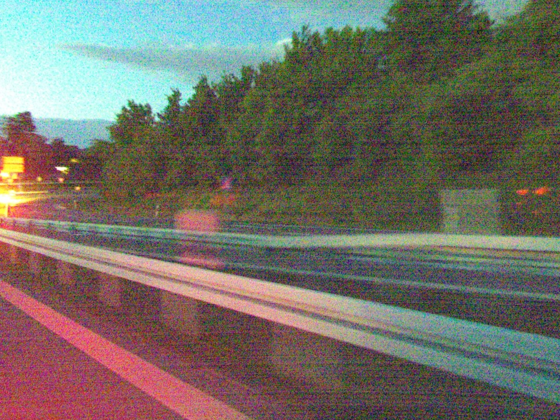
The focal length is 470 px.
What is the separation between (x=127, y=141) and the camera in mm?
65090

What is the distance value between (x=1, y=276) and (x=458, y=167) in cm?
2041

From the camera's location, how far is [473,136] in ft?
74.7

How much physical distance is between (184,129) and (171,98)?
13.0m

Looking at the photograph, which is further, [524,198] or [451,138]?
[451,138]

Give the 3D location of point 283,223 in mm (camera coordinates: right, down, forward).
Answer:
(214, 706, 26160)

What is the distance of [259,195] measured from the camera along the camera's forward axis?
34.2 metres

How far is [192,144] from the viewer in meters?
45.8

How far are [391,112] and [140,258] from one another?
2197 cm

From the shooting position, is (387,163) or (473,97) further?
(387,163)

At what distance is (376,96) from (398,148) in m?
8.55

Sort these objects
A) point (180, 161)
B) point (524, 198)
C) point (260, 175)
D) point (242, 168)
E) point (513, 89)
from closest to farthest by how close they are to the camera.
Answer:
point (524, 198) → point (513, 89) → point (260, 175) → point (242, 168) → point (180, 161)

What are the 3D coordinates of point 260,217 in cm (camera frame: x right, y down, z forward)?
(-125, 48, 3157)

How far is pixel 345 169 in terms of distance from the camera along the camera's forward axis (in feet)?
93.2

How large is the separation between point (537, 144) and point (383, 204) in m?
8.08

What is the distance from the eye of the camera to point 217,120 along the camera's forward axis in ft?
162

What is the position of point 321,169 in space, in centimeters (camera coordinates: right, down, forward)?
(281, -266, 3155)

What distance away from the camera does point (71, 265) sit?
11029 mm

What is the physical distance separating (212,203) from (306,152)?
30.1 feet

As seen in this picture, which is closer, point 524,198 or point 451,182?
point 524,198

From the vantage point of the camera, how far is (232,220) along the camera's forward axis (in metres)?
29.4

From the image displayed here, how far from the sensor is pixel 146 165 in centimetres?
5015

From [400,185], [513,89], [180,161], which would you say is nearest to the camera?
[400,185]
